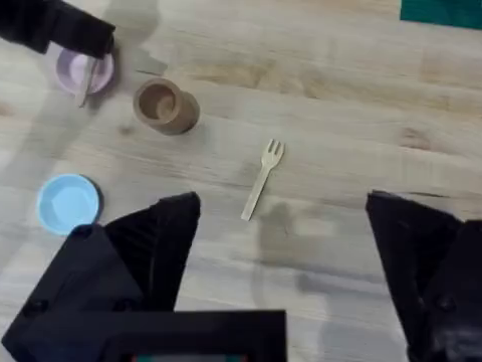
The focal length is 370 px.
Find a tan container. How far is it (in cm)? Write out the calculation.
Position in the image: (166, 106)
Edge pixels: (138, 91), (195, 124)
Apparent size = √((195 - 138)² + (124 - 91)²) = 66 px
Actual size ≈ 8.0 cm
Depth = focal length × actual size / apparent size = 370 × 8.0 / 66 = 44.8 cm
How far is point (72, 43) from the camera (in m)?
0.374
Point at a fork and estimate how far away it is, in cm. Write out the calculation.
Position in the image: (272, 154)
Edge pixels: (241, 217), (279, 141)
Apparent size = √((279 - 241)² + (217 - 141)²) = 85 px
Actual size ≈ 11.0 cm
Depth = focal length × actual size / apparent size = 370 × 11.0 / 85 = 47.9 cm
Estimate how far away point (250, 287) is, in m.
0.467
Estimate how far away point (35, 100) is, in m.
0.496
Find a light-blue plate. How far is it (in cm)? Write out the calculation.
Position in the image: (69, 195)
Edge pixels: (37, 204), (99, 204)
Apparent size = 99 - 37 = 62 px
Actual size ≈ 8.1 cm
Depth = focal length × actual size / apparent size = 370 × 8.1 / 62 = 48.3 cm
